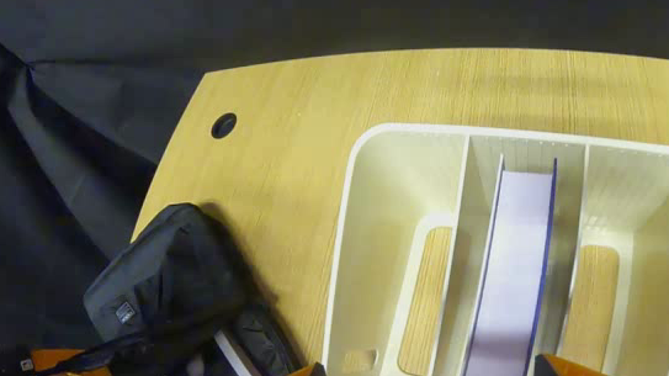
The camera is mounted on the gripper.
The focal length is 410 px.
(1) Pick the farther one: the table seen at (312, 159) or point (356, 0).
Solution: table seen at (312, 159)
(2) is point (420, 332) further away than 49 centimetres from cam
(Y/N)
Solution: N
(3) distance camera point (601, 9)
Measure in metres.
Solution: 0.31
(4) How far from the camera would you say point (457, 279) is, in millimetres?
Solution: 261
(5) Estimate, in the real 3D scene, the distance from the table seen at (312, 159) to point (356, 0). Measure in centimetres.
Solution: 24
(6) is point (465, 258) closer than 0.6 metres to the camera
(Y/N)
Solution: Y
